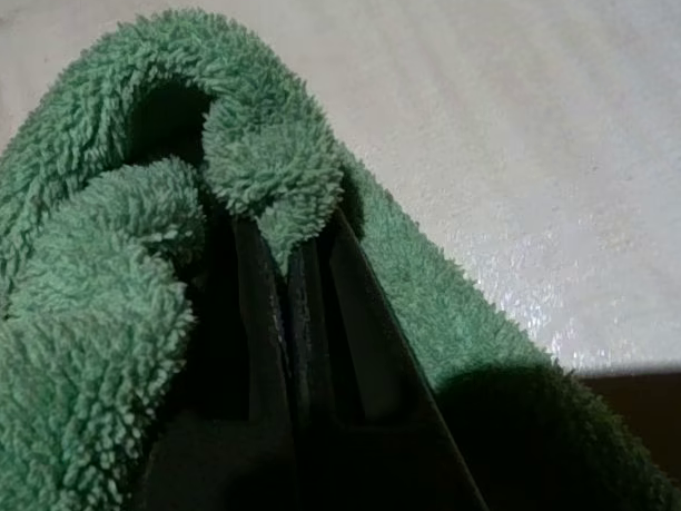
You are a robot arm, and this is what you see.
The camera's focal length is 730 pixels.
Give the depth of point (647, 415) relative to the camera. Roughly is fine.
It's roughly 0.12 metres from the lens.
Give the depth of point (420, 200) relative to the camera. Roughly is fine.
It's roughly 0.13 metres from the lens.
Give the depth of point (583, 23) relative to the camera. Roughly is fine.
It's roughly 0.14 metres from the lens.
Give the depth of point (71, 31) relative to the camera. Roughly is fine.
It's roughly 0.16 metres from the lens.
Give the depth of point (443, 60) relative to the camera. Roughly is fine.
It's roughly 0.14 metres from the lens.
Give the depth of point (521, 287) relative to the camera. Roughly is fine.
It's roughly 0.12 metres from the lens.
